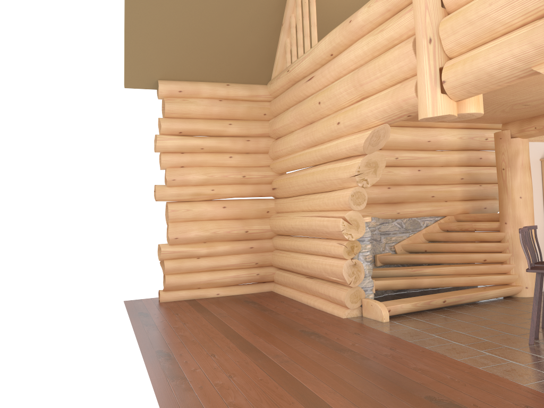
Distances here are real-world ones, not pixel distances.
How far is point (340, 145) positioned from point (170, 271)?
14.2 ft

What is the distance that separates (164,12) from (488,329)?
742cm

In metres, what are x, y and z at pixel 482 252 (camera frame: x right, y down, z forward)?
(3.84, 0.89, 8.58)

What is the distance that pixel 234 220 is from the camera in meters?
9.82

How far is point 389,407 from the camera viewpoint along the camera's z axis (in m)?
3.86

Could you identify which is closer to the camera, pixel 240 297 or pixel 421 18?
pixel 421 18

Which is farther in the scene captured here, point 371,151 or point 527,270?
point 371,151

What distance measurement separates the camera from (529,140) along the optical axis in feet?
28.0

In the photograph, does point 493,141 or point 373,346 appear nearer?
point 373,346

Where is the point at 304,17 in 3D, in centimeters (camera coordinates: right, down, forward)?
(59, -341, 860)

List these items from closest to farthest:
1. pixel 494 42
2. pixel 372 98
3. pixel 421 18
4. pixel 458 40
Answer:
pixel 494 42, pixel 458 40, pixel 421 18, pixel 372 98

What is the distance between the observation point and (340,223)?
23.3 ft

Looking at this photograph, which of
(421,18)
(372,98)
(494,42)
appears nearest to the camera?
(494,42)

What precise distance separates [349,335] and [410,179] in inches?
157

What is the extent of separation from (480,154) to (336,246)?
14.3ft

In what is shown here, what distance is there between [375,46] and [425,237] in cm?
433

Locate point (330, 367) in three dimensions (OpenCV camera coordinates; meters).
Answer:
(0.61, 1.70, 4.90)

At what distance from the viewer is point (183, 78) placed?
9.46 m

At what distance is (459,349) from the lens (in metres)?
5.31

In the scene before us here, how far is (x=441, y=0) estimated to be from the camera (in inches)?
203

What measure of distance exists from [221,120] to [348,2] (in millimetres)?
3503

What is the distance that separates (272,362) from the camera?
16.9 ft

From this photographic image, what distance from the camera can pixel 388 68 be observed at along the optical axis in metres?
5.91
